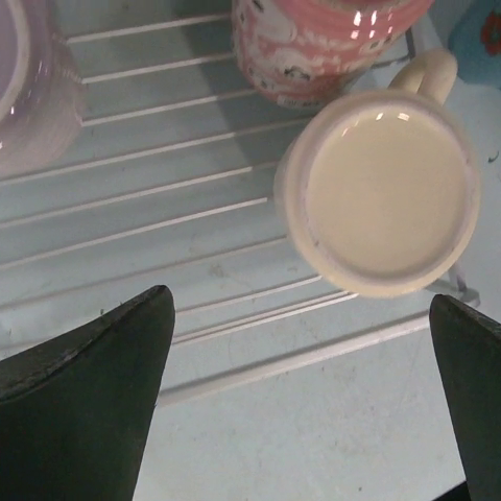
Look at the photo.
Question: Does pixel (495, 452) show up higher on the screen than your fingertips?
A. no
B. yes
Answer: A

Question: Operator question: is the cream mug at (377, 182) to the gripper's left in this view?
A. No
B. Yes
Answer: A

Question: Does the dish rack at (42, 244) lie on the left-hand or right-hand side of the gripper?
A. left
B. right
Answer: A

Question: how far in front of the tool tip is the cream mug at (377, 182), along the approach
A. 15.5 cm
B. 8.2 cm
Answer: B

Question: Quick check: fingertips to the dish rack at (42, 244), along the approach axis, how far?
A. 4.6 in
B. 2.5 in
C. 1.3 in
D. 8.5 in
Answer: A

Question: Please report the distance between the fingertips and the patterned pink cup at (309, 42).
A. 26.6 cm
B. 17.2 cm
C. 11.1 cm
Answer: C

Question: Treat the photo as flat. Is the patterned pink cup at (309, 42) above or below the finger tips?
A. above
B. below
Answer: A

